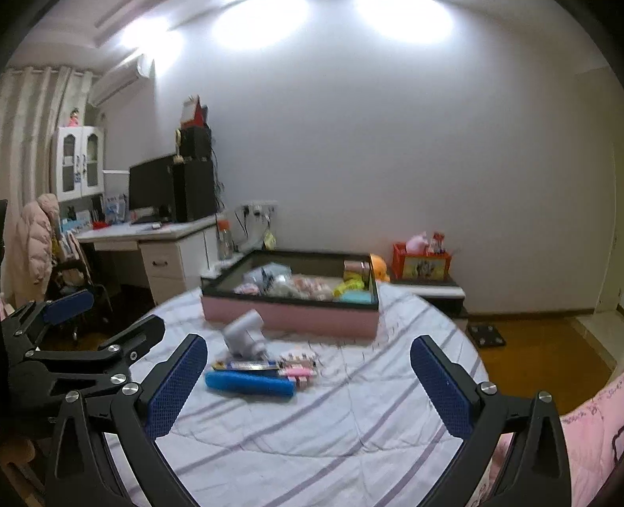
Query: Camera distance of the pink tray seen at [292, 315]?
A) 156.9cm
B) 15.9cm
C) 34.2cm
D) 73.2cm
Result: C)
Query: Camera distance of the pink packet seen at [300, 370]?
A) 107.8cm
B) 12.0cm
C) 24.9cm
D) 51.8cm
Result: C)
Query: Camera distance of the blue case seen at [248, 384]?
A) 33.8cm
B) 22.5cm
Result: B)
